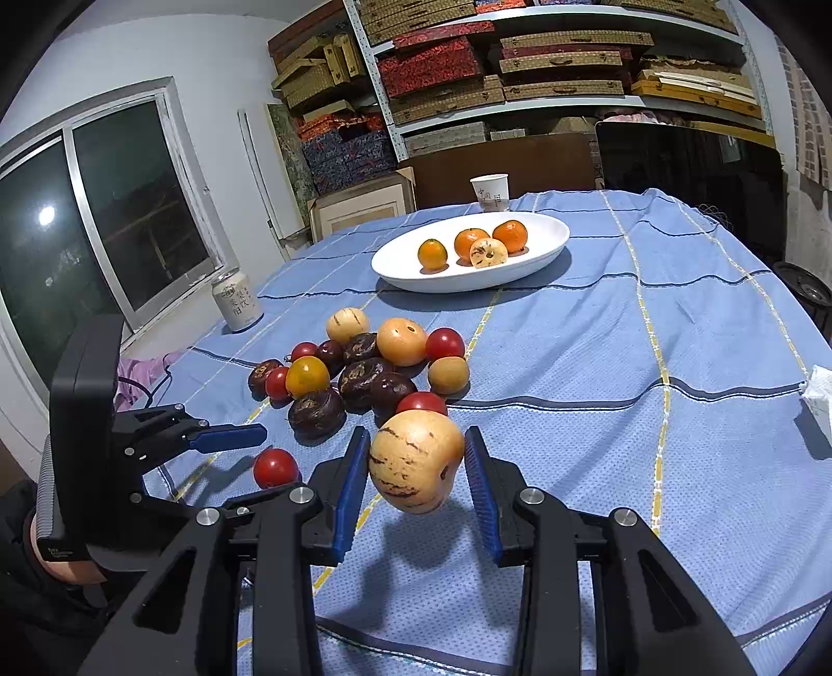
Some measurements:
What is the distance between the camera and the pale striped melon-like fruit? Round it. 4 inches
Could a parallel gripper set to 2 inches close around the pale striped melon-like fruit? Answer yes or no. Yes
